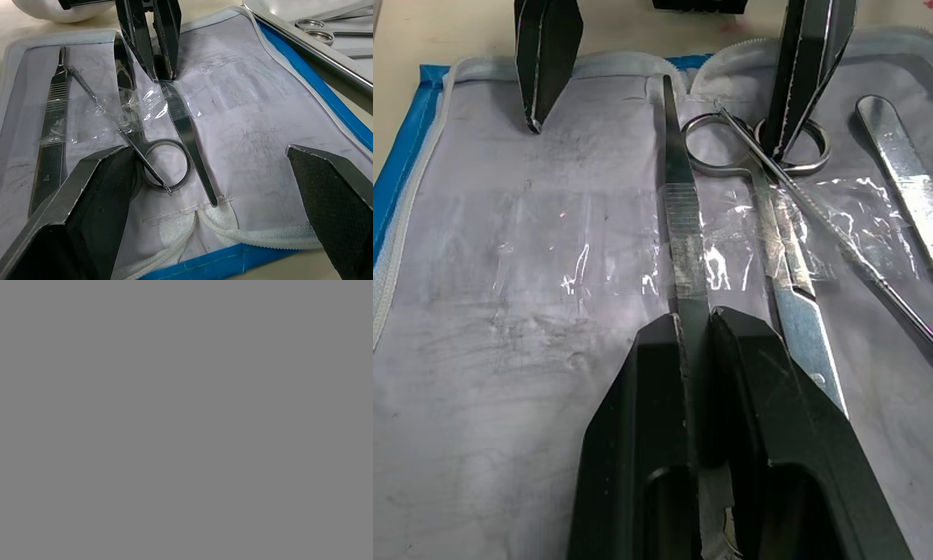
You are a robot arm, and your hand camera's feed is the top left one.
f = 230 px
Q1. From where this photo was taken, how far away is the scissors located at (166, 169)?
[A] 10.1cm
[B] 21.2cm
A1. A

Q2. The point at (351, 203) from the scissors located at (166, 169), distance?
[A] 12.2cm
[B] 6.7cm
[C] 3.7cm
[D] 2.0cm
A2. B

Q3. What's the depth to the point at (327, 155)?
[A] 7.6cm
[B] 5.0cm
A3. A

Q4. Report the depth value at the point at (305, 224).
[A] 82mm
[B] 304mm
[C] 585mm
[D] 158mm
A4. A

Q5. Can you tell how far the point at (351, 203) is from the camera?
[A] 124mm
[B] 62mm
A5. B

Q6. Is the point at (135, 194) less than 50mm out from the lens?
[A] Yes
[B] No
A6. B

